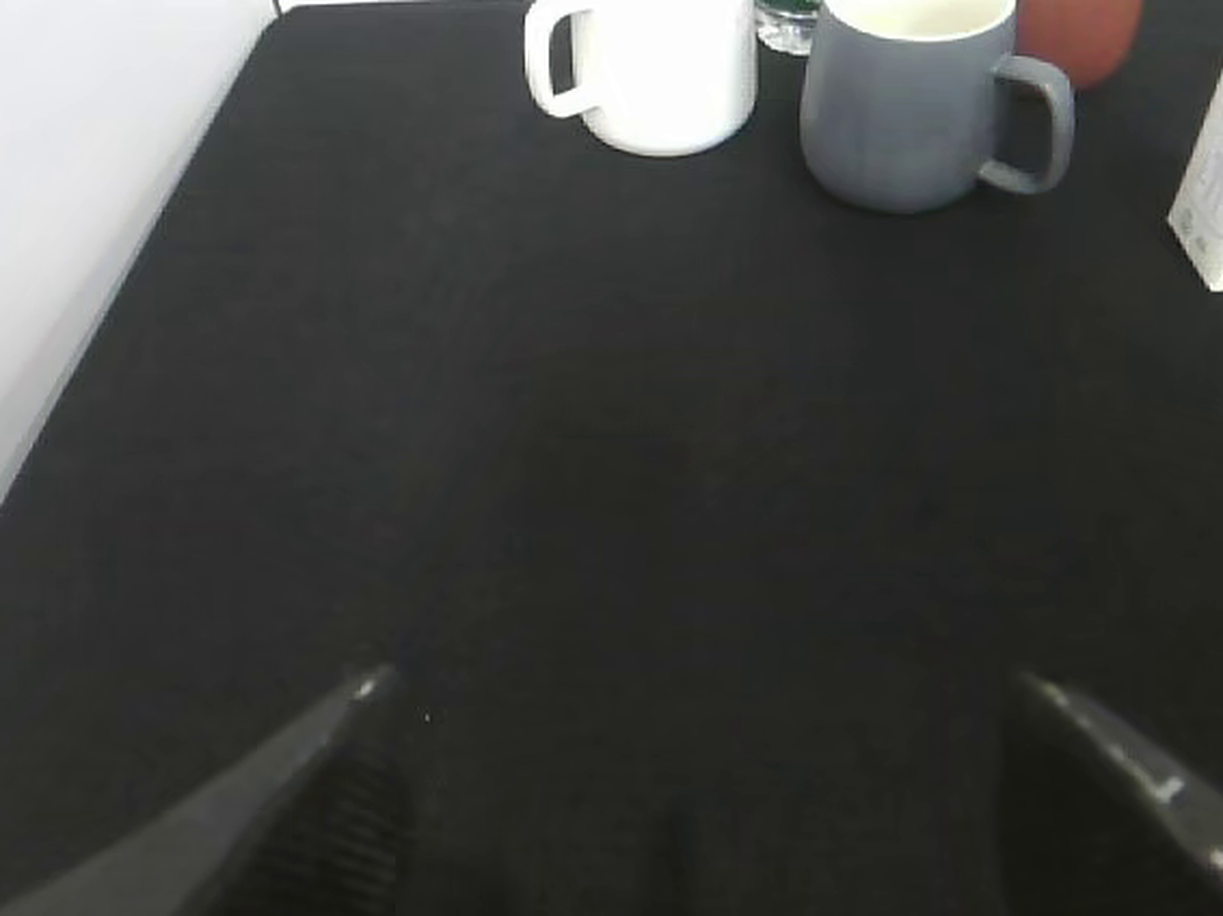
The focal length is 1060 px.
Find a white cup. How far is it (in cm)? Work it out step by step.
Location: (664, 55)
Edges: (526, 68), (755, 68)
Span in the image = 755 − 526 = 229 px
Real span ≈ 10.9 cm
Depth = focal length × real span ÷ span in the image = 1060 × 10.9 ÷ 229 = 50.5 cm
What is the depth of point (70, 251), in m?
0.481
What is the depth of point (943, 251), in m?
0.458
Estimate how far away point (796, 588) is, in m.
0.345
